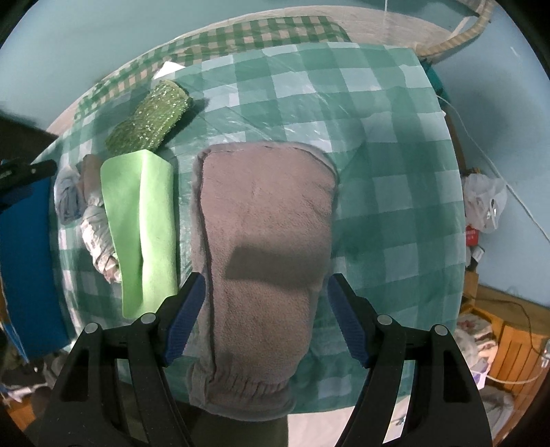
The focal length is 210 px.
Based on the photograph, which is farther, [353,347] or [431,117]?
[431,117]

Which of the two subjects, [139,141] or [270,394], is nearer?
[270,394]

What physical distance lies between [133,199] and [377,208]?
210 mm

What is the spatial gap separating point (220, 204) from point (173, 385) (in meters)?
0.218

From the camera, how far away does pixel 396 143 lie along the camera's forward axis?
15.4 cm

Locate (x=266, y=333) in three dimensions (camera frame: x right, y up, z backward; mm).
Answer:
(0, -86, -149)

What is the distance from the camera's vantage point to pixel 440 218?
146 mm

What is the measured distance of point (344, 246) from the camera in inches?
6.29

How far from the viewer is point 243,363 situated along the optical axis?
0.149m

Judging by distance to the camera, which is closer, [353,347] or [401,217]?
[353,347]

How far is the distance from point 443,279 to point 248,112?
0.795 ft

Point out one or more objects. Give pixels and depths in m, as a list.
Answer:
- green cloth (144, 224): 0.162 m
- grey mitt (265, 234): 0.156 m
- glittery green scrubber (151, 117): 0.170 m

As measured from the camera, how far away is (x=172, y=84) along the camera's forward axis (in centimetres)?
17.5

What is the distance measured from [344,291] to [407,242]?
0.106 m

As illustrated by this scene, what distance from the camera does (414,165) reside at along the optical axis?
0.151m

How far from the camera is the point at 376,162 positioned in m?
0.157

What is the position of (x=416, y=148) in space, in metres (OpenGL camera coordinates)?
(0.138, 0.068, -0.150)

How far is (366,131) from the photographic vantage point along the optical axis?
15.8 cm
